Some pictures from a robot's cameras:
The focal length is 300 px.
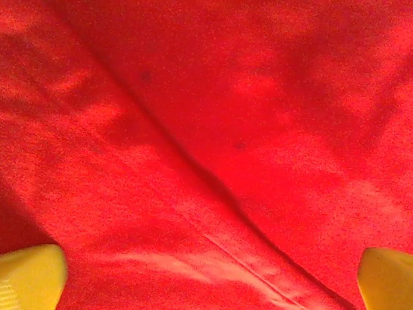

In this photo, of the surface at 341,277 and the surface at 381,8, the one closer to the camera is the surface at 381,8.
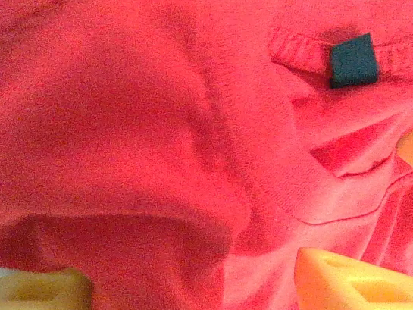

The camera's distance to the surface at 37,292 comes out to 70 millimeters.
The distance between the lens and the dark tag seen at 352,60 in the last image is 101 millimeters.
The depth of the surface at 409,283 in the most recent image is 68 millimeters.
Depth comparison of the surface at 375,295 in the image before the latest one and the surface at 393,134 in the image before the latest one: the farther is the surface at 393,134 in the image before the latest one.
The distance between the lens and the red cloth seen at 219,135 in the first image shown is 99 millimeters.
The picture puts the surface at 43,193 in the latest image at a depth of 63 millimeters.
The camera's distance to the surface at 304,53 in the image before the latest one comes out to 99 millimeters.
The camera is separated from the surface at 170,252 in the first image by 110 millimeters.
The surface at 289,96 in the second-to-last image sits 103 millimeters from the camera.
